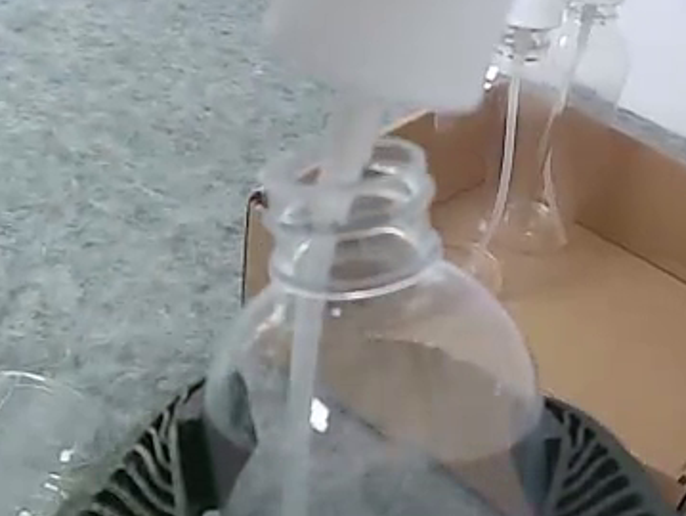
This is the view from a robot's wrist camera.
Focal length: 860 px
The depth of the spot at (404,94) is 3.8 inches.
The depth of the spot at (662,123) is 19.6 inches.
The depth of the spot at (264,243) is 11.2 inches.
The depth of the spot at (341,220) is 4.1 inches.
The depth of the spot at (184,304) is 12.4 inches.
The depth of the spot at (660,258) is 14.7 inches.
